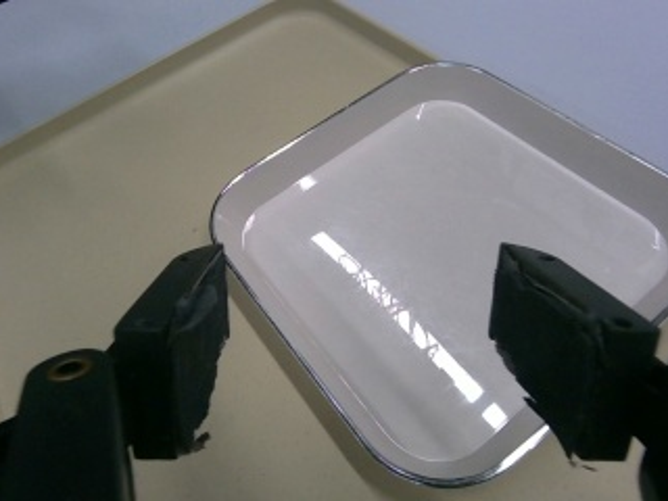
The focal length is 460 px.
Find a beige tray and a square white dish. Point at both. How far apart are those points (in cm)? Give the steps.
Beige tray: pixel (57, 224), depth ~ 23.3 cm
Square white dish: pixel (362, 224), depth ~ 20.3 cm
Difference in the image plane ~ 15.4 cm
Depth difference = 23.3 - 20.3 = 3.0 cm
Total distance = sqrt(difference in the image plane**2 + depth difference**2) = sqrt(15.4**2 + 3.0**2) = 15.7 cm
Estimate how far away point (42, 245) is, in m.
0.227
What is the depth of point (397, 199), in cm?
20.6
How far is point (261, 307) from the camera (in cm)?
16.6
